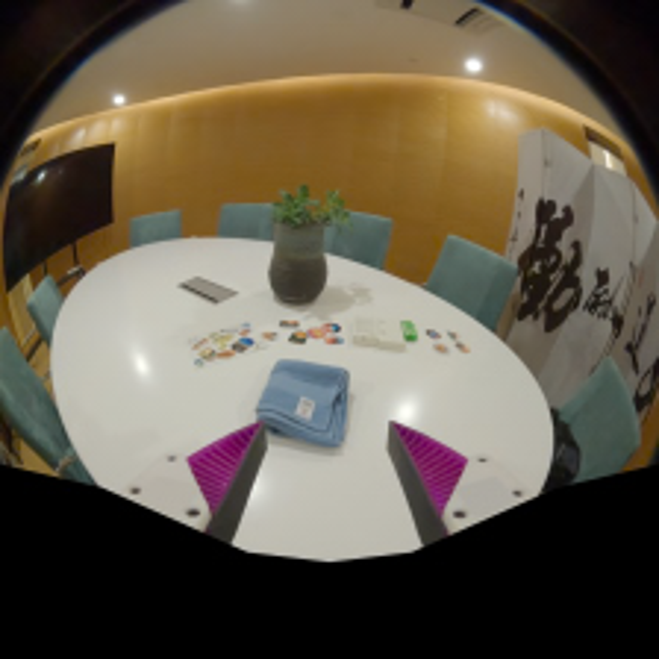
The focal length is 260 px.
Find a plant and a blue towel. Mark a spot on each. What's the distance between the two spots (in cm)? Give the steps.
Plant: at (295, 210), depth: about 68.3 cm
Blue towel: at (307, 401), depth: about 48.4 cm
Gap in the image plane: about 48.4 cm
Depth gap = 68.3 - 48.4 = 19.9 cm
Straight-line distance = sqrt(gap in the image plane^2 + depth gap^2) = sqrt(48.4^2 + 19.9^2) = 52.3 cm
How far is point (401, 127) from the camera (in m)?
2.04
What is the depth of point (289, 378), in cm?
52.5
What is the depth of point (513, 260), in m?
1.28
